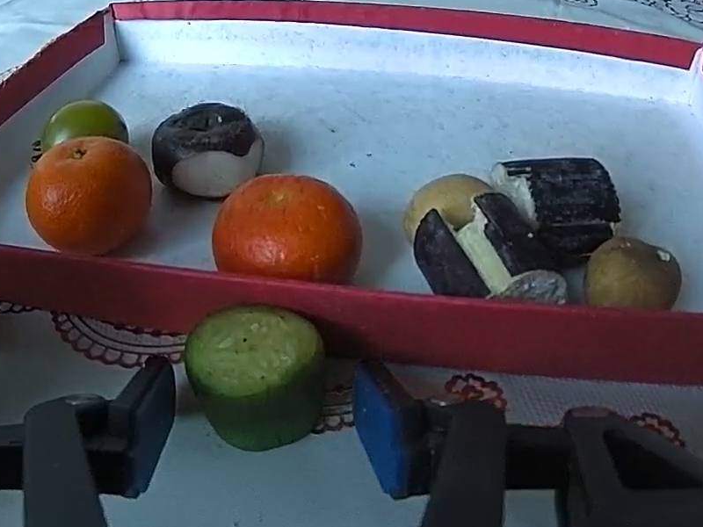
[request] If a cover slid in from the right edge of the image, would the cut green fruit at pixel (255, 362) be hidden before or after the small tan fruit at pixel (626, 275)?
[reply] after
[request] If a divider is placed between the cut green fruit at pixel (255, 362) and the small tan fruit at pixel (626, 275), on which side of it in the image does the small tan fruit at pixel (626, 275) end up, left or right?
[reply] right
